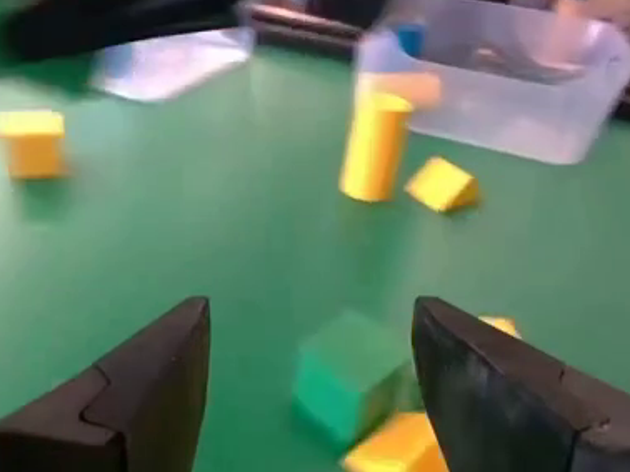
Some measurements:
The width across the green block at x=352, y=357 works out to four centimetres.
Looking through the camera, the green block at x=352, y=357 is about nineteen centimetres away.
